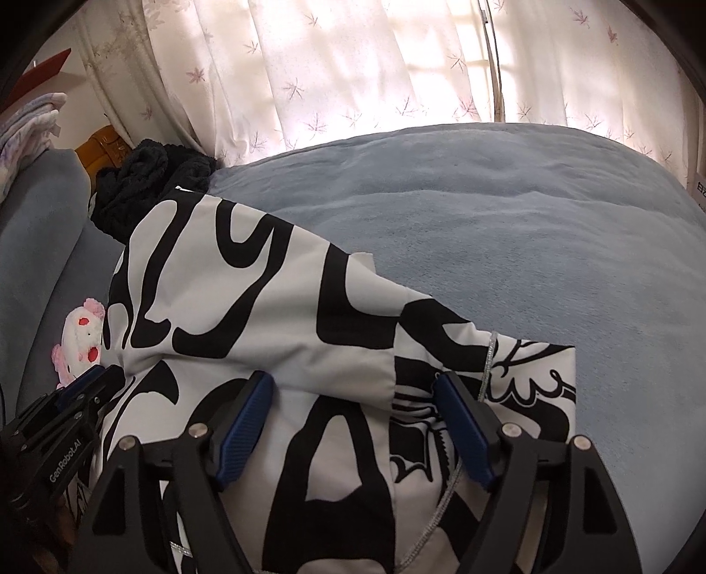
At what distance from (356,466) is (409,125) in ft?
2.611

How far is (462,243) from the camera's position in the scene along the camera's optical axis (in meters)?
0.283

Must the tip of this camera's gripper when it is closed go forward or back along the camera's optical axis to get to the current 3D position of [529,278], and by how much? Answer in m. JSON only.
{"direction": "forward", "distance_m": 0.101}

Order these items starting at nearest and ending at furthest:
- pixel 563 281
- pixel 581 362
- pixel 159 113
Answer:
pixel 581 362, pixel 563 281, pixel 159 113

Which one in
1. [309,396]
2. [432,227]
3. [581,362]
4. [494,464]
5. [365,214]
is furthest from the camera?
[365,214]

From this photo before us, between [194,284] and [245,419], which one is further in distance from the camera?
[194,284]

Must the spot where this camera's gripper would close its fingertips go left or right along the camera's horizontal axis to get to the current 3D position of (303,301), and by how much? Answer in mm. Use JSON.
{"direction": "left", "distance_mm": 22}

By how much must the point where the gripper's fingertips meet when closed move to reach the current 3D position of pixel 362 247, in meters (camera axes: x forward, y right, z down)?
(0.189, 0.008, -0.105)

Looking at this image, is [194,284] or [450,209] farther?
[450,209]

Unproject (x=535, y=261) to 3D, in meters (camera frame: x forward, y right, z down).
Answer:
(0.240, 0.194, -0.047)

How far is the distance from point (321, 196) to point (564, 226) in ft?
1.262

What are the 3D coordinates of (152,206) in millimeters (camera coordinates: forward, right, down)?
(598, -599, -292)

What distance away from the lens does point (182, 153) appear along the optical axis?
665 millimetres

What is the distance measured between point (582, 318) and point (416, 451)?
216 mm

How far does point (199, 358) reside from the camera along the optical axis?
0.380ft

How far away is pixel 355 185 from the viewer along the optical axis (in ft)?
1.425

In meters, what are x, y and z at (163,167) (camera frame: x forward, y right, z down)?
(0.613, -0.600, -0.432)

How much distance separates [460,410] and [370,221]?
0.305 metres

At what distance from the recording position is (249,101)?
608 millimetres

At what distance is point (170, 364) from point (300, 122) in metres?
0.793

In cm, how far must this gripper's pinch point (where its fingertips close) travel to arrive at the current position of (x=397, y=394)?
3.2

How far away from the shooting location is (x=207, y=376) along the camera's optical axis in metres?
0.113

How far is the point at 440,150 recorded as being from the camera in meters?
0.459

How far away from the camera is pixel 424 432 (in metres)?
0.099

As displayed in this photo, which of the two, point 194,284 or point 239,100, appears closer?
point 194,284

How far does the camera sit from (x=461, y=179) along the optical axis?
37.3 cm

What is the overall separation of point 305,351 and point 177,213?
12.3cm
